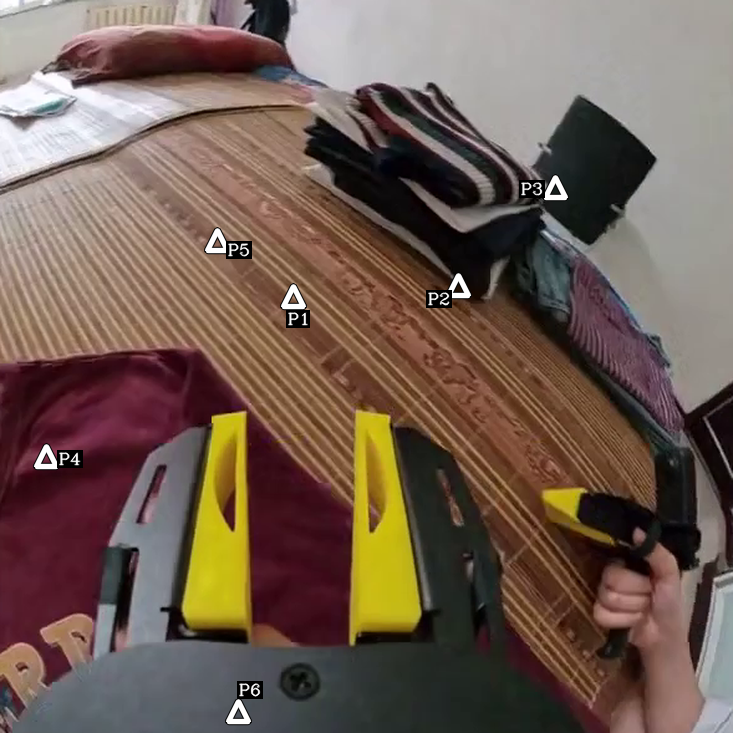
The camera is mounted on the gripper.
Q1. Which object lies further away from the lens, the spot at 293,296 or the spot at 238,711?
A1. spot at 293,296

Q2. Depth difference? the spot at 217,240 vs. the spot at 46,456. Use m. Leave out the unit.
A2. 0.218

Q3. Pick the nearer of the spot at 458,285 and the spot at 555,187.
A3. spot at 458,285

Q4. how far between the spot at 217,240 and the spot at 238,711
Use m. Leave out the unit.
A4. 0.477

